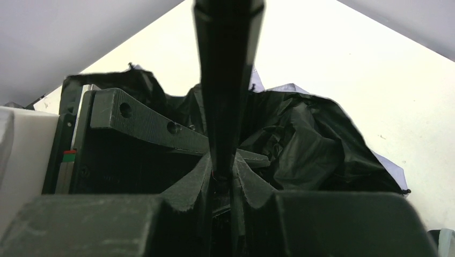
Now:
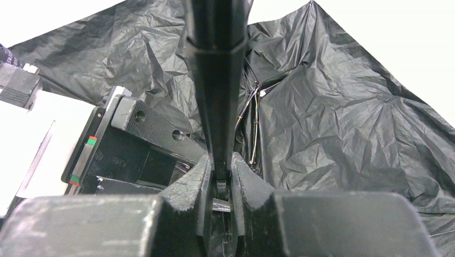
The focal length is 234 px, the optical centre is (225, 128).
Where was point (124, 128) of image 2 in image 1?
moved
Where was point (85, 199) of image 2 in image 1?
on the gripper
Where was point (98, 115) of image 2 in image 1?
moved
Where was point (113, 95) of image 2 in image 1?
moved
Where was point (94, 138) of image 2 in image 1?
moved
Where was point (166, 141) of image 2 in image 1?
moved
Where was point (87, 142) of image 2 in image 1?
moved
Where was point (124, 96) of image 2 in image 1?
moved
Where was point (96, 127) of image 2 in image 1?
moved
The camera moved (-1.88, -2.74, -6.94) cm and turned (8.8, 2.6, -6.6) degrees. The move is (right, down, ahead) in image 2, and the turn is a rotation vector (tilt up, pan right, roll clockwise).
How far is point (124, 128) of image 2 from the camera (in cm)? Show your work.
Same point in image 1: it moved, so can't triangulate
Estimated depth ≈ 14.3 cm
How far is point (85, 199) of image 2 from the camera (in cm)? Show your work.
Same point in image 1: it moves with the camera, so can't triangulate
Estimated depth ≈ 3.3 cm
